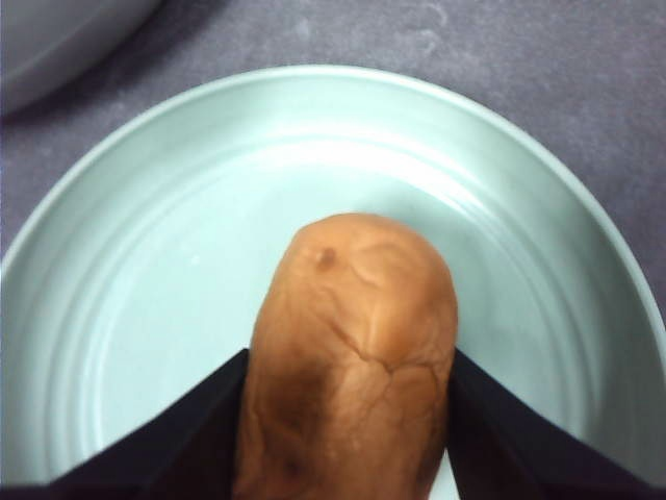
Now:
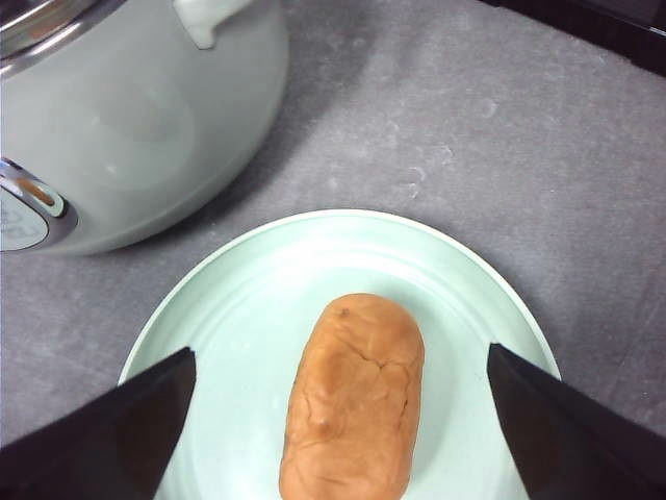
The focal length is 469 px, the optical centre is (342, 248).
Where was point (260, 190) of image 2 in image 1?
[192, 38]
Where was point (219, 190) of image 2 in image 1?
[119, 32]
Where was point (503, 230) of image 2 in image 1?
[565, 107]
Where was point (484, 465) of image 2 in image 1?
hidden
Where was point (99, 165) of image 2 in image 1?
out of view
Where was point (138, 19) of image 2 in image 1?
out of view
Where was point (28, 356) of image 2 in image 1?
out of view
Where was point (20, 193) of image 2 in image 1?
out of view
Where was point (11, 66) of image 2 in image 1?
out of view
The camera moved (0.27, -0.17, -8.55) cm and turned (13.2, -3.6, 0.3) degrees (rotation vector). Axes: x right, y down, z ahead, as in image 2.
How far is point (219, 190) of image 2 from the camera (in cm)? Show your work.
In image 1: (119, 32)
Lens distortion: small
Without the rotation = (119, 32) rotated by (-13.2, 3.6, -0.3) degrees = (168, 157)
Disparity in x = 168 - 219 = -51 px
Pixels from centre = 168 - 342 = -174 px
Depth = (focal length × move right - pixels from centre × move ahead) / disparity = (469 × 0.27 - (-174) × (-8.55)) / (-51) = (126.63 - 1487.7) / (-51) = -1361.07 / (-51) = 26.7 cm
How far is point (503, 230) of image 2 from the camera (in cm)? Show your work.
In image 1: (565, 107)
Lens distortion: small
Without the rotation = (565, 107) rotated by (-13.2, 3.6, -0.3) degrees = (592, 215)
Disparity in x = 592 - 503 = 89 px
Pixels from centre = 592 - 342 = 250 px
Depth = (focal length × move right - pixels from centre × move ahead) / disparity = (469 × 0.27 - 250 × (-8.55)) / 89 = (126.63 - (-2137.5)) / 89 = 2264.13 / 89 = 25.4 cm
